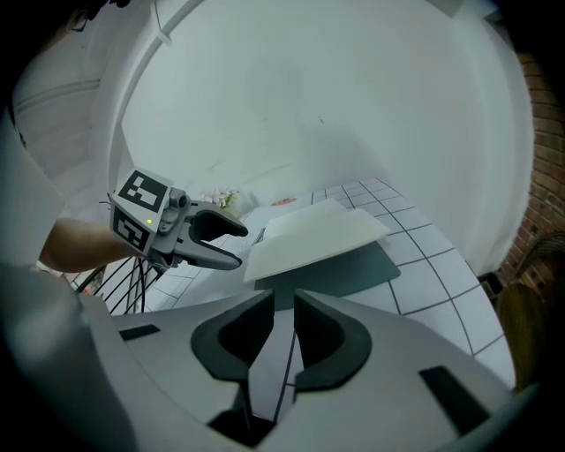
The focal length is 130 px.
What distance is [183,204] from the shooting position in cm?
17.0

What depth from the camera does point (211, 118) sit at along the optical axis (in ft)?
1.626

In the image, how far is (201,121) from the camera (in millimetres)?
511

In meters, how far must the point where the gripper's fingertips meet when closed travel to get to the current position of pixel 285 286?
0.104

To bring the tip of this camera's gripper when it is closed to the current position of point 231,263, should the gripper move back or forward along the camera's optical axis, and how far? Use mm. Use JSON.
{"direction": "forward", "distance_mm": 72}

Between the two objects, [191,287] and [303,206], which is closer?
[191,287]

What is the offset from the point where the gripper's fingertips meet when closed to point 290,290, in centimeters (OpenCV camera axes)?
(1.7, 4.7, 8.3)

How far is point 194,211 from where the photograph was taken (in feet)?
0.637

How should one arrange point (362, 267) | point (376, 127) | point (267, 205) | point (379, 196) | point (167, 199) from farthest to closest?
point (267, 205)
point (376, 127)
point (379, 196)
point (362, 267)
point (167, 199)

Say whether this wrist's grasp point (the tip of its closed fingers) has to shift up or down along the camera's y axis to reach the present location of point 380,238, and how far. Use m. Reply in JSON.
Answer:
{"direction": "up", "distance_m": 0.029}

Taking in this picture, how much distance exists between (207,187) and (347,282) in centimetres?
82.6

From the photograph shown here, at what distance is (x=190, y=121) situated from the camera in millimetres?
520

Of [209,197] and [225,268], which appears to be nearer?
[225,268]

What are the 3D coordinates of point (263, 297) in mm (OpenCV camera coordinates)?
(-15, 56, 95)

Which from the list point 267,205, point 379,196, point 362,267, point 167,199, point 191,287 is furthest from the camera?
point 267,205

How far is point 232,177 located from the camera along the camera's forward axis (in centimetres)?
63.2

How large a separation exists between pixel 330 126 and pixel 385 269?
1.628ft

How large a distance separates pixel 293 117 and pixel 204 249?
536 millimetres

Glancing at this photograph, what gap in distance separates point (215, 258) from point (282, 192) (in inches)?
18.96

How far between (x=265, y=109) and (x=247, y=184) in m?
0.341

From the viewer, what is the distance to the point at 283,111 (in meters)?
0.424

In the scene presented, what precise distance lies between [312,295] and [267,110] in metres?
0.621

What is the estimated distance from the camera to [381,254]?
0.578 feet

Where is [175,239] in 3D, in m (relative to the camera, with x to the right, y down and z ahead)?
(-0.142, 0.019, 0.147)

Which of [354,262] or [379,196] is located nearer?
[354,262]

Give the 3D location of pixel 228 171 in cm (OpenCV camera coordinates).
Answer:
(-28.0, -27.1, 62.3)

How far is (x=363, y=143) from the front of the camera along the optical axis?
1.321 ft
